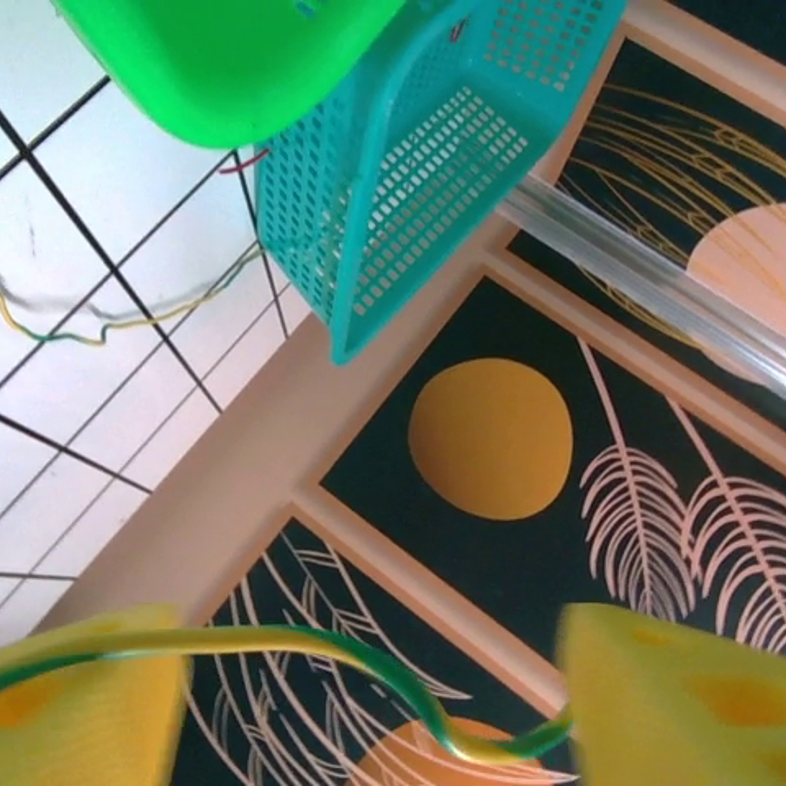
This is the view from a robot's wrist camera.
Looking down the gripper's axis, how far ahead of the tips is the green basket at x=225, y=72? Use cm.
15.1 centimeters.
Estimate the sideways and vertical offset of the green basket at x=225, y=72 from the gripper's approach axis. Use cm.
4.4 centimeters left / 7.3 centimeters up.
